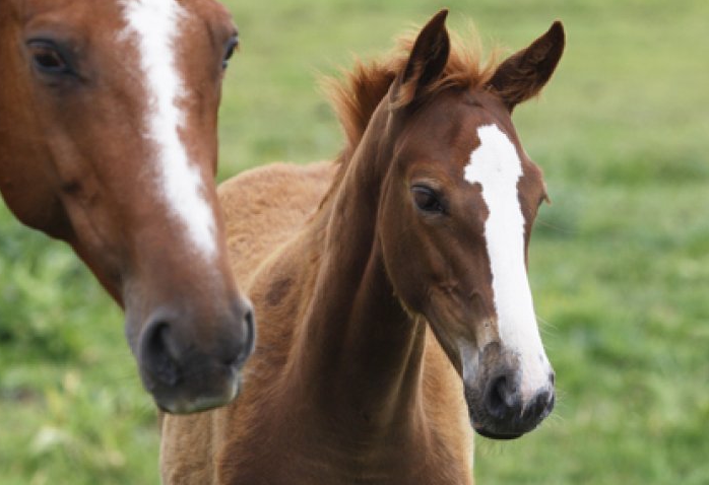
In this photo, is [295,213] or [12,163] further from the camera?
[295,213]

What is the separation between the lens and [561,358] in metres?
12.7

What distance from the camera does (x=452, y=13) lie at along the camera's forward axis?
27716 millimetres

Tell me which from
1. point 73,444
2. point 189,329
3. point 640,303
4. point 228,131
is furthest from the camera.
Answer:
point 228,131

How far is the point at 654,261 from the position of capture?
15385 mm

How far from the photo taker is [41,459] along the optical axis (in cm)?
1094

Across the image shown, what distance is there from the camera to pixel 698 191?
1829 cm

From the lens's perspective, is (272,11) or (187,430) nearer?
(187,430)

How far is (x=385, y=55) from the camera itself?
723 centimetres

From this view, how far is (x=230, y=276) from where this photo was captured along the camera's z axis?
14.4 feet

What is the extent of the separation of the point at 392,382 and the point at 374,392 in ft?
0.18

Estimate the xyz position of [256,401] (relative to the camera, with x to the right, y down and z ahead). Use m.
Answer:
(-0.23, 0.38, 6.97)

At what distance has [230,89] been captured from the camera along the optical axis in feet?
76.0

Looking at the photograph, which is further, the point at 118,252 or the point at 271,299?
the point at 271,299

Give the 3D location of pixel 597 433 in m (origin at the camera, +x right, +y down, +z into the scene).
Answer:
(0.97, 0.76, 11.67)

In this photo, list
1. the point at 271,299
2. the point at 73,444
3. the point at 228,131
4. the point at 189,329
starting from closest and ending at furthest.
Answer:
the point at 189,329
the point at 271,299
the point at 73,444
the point at 228,131

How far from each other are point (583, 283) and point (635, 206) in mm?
2750

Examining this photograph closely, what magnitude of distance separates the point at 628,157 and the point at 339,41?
6834 mm

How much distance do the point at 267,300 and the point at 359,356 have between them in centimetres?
79

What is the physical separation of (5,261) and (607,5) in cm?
1732

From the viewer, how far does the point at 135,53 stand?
4.49 metres

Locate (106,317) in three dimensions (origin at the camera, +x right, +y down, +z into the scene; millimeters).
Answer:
(-1160, 348, 13752)

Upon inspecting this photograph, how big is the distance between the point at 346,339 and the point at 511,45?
1830cm
